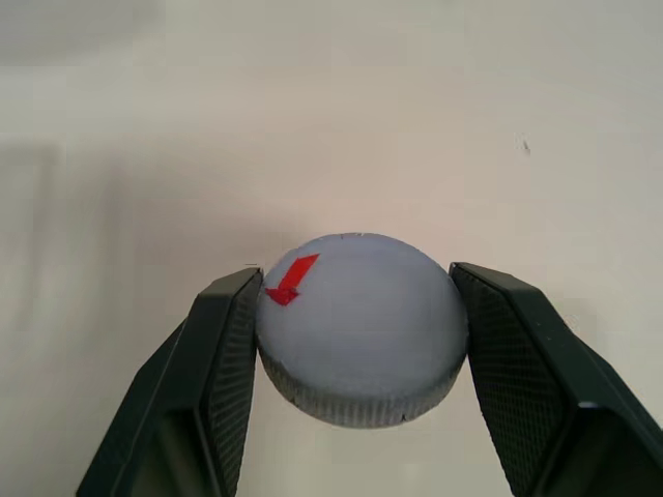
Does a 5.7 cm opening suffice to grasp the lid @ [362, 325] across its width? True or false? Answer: true
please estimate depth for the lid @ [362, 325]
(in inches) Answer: 3.2 in
